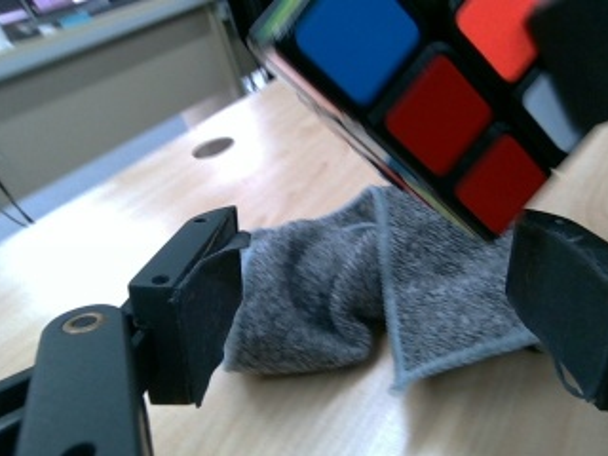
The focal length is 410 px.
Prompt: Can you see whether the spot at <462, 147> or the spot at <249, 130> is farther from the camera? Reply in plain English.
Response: The spot at <249, 130>, by depth.

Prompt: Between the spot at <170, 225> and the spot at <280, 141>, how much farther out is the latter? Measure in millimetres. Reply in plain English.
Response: It's 79mm farther away.

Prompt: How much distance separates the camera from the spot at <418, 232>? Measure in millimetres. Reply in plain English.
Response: Roughly 198mm.

